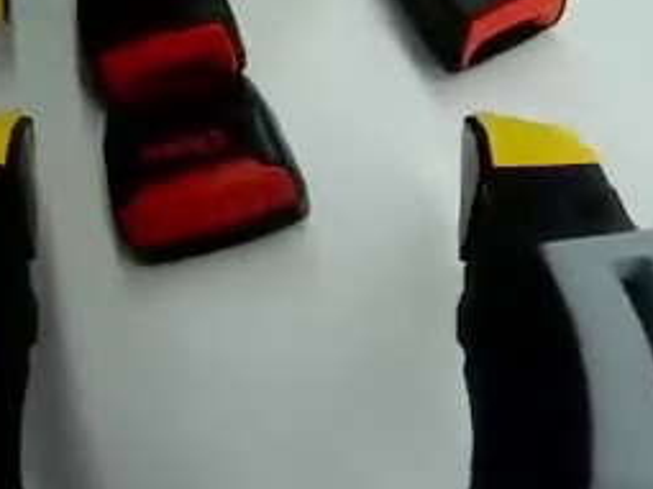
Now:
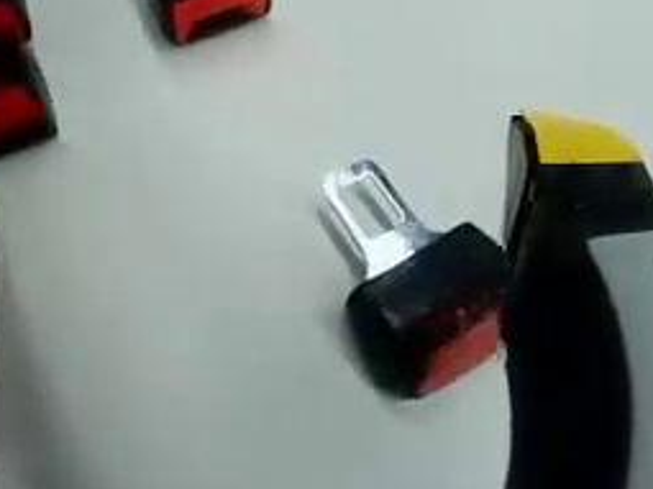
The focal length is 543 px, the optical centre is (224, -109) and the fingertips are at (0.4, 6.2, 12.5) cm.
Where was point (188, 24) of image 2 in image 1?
[477, 42]
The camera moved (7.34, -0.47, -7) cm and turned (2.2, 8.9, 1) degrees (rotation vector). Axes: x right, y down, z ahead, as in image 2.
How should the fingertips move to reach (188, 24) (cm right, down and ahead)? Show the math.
Same point in image 1: (477, 42)
Lens distortion: too large to triangulate
Estimated depth ≈ 23.5 cm
Right of the camera ≈ -1.6 cm
Down from the camera ≈ 5.9 cm
Offset = (right, down, depth) − fingertips = (-1.6, 5.9, 23.5) − (0.4, 6.2, 12.5) = (-2.0, -0.3, 11.0) cm
Between the fingers? no
